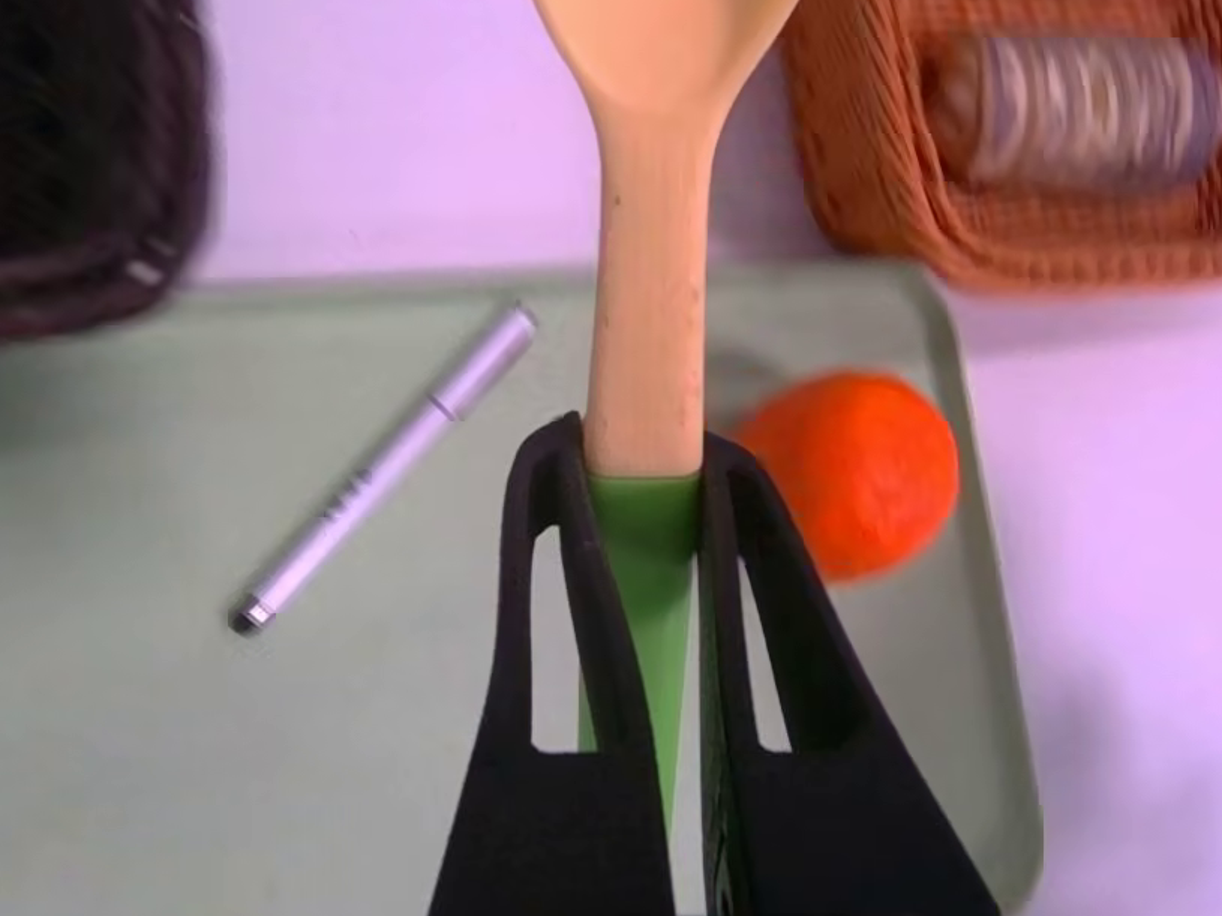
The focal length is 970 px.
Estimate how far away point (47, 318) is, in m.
0.195
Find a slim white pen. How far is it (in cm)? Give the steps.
Location: (494, 351)
Opposite edges: (233, 629), (528, 314)
Size in the image = √((528 − 233)² + (629 − 314)²) = 432 px
Real size ≈ 13.9 cm
Depth = focal length × real size / size in the image = 970 × 13.9 / 432 = 31.2 cm
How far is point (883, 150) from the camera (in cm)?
30.5
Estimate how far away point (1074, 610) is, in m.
0.428
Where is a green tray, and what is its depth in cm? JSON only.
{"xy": [174, 786], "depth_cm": 27.9}
